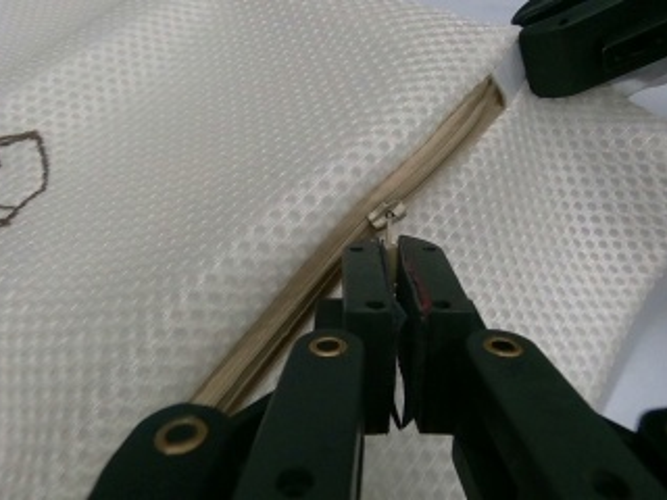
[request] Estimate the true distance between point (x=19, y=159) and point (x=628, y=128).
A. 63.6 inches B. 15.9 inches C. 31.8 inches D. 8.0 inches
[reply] D. 8.0 inches
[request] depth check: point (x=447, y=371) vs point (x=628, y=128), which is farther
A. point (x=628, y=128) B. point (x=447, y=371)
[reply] A. point (x=628, y=128)
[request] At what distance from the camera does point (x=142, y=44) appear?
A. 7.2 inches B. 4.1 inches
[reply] A. 7.2 inches
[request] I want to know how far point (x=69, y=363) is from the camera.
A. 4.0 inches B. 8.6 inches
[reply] A. 4.0 inches
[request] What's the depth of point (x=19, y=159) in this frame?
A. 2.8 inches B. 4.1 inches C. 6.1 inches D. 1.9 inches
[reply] C. 6.1 inches
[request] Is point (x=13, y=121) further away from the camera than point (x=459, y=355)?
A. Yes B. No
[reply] A. Yes
